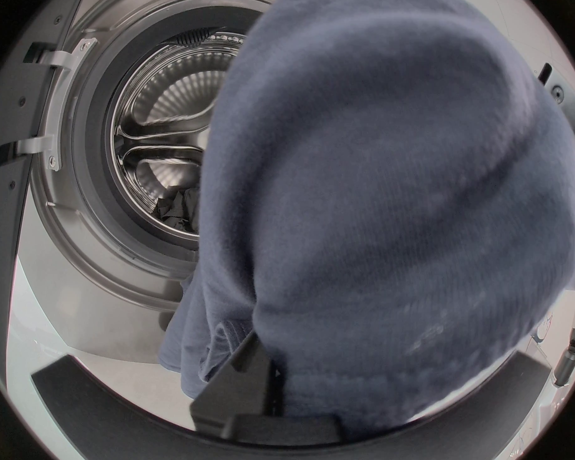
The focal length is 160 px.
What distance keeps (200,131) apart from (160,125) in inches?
3.95

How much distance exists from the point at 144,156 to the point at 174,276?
0.343m

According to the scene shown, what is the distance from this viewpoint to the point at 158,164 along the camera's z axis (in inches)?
12.84

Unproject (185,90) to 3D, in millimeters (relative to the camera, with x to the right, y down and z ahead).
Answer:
(-234, -317, 258)

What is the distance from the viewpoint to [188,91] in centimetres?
26.3

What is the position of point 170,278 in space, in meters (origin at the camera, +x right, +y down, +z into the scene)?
(-0.144, 0.061, 0.170)

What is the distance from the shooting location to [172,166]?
13.60 inches

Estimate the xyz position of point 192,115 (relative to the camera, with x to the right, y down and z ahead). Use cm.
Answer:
(-22.0, -26.3, 29.1)

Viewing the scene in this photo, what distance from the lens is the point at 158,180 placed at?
34.5 cm

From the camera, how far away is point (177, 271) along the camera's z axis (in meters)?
0.170

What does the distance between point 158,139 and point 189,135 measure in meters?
0.077

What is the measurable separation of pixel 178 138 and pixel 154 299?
0.348 meters

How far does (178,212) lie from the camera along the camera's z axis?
272 mm

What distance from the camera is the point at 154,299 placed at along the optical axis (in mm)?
170

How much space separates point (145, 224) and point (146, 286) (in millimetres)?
80

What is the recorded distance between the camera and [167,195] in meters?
0.374

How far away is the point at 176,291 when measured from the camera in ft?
0.600
